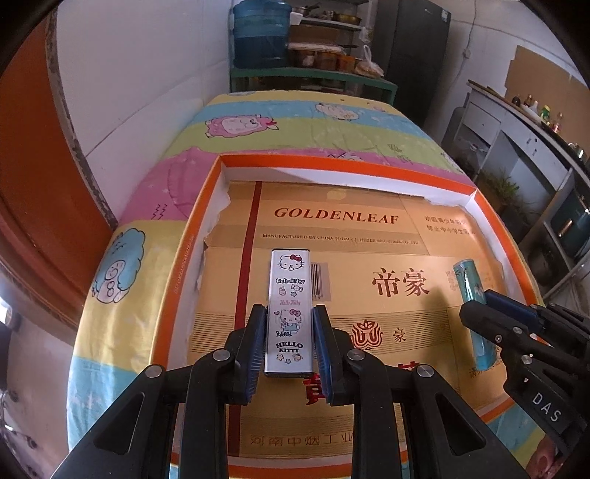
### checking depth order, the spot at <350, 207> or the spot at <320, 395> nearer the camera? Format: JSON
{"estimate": "spot at <320, 395>"}

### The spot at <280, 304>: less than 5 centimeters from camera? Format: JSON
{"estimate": false}

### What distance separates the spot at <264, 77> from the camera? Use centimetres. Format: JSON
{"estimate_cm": 135.7}

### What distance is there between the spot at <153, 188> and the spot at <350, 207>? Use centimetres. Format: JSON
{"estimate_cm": 20.6}

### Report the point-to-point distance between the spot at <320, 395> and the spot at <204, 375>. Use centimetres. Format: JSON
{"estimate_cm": 7.6}

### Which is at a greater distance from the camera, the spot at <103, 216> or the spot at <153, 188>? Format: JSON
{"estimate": "spot at <153, 188>"}

